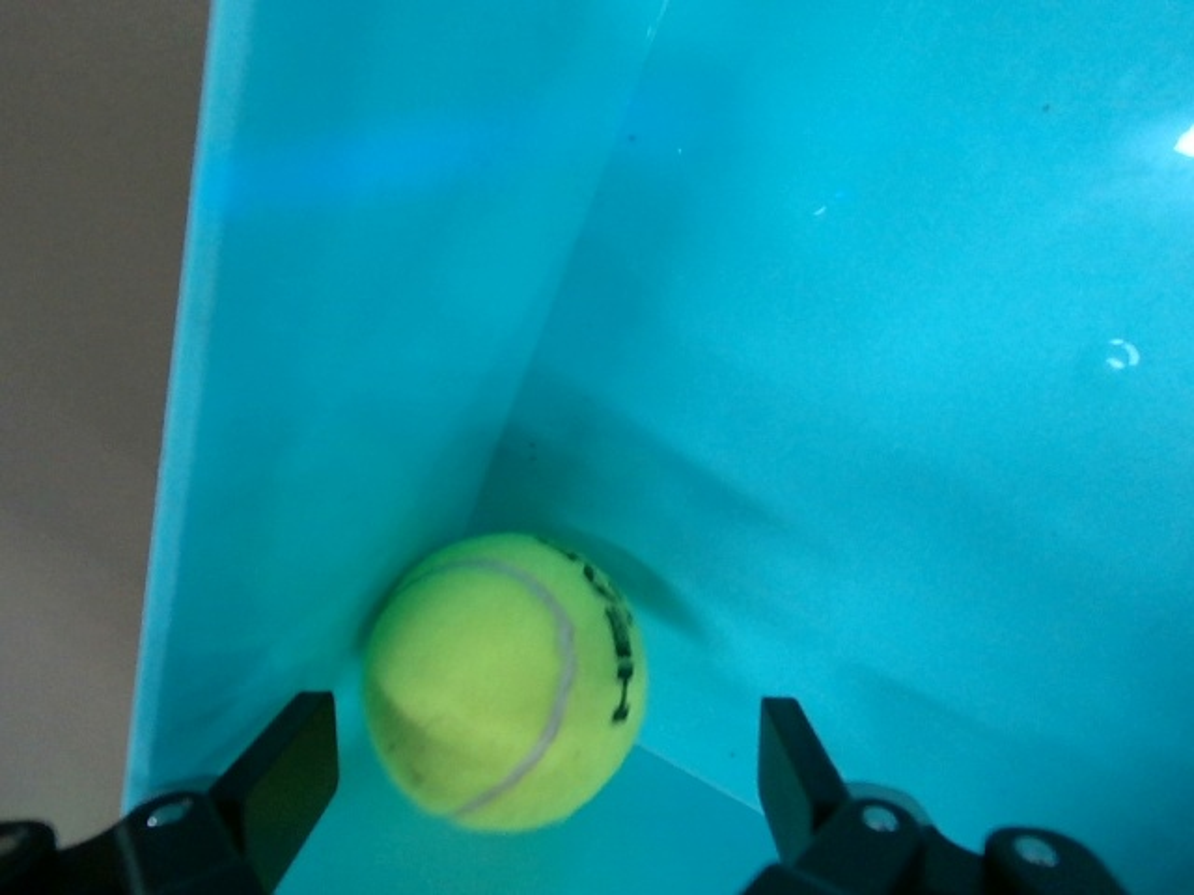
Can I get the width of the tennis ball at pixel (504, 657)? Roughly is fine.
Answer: Just about 0.06 meters.
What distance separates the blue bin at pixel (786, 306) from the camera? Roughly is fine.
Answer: Around 0.15 meters.
